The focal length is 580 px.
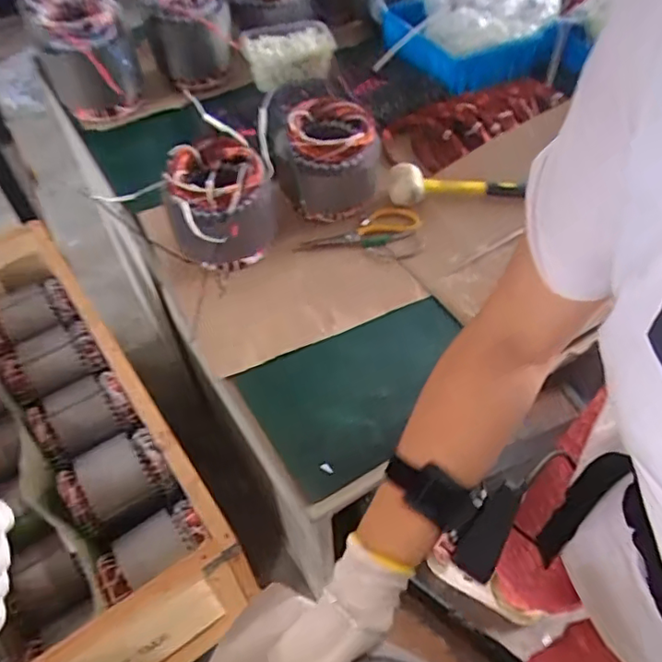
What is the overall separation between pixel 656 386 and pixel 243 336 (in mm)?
542

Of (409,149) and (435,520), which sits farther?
(409,149)

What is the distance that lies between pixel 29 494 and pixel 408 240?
32.81 inches

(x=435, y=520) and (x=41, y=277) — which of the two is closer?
(x=435, y=520)

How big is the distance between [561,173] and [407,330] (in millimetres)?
449

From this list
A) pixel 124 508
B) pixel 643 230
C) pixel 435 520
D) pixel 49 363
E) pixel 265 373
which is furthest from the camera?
pixel 49 363

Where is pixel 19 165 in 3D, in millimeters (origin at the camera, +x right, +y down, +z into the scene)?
(-1094, -582, 2027)

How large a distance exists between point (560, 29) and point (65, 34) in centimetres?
90.1

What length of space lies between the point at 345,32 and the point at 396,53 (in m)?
0.258

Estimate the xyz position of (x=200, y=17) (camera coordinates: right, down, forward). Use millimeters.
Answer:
(-245, -589, 1082)

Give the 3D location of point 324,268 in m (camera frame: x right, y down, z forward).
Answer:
(-0.010, -0.092, 0.849)

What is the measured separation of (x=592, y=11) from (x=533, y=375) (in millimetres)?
1022

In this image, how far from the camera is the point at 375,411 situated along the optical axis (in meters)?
0.702

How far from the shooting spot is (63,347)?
1.217 metres

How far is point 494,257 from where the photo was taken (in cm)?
86.1

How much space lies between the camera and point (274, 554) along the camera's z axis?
4.346 ft

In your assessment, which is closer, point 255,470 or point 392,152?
point 392,152

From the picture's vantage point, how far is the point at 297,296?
31.61 inches

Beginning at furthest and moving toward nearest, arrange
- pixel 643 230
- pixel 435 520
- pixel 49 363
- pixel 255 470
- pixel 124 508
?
pixel 255 470 → pixel 49 363 → pixel 124 508 → pixel 435 520 → pixel 643 230

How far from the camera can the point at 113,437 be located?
111.3cm

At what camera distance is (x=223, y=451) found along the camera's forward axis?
4.812 feet

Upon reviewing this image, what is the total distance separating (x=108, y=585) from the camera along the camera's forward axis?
0.931 meters

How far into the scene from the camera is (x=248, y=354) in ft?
2.428
